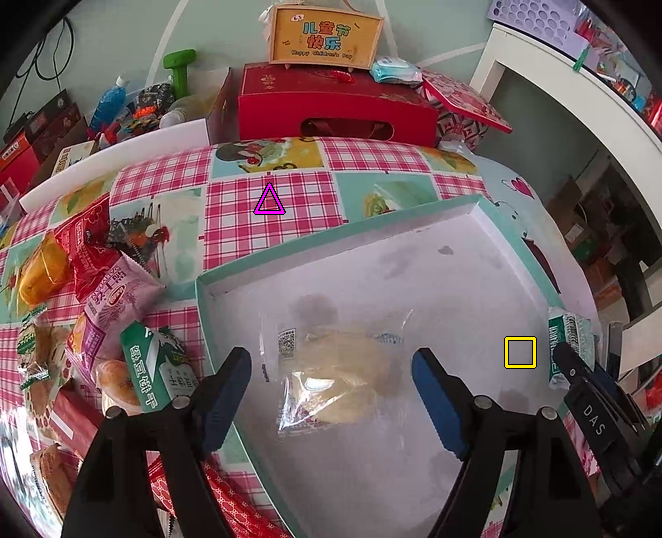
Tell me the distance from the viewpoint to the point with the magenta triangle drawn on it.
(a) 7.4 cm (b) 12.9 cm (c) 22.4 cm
c
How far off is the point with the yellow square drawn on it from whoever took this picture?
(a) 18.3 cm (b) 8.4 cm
a
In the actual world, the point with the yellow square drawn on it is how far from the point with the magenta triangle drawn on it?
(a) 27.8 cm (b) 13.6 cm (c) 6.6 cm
a
